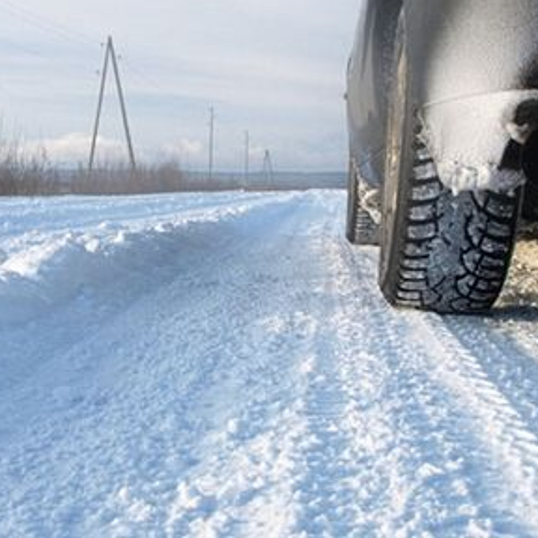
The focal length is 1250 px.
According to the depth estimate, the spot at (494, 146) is 5.3 feet from the camera.
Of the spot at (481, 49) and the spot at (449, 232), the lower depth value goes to the spot at (481, 49).
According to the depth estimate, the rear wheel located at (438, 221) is 6.1 feet from the camera.
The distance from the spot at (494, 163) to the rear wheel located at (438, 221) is 0.8 feet.
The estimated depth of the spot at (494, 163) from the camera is 5.4 feet.
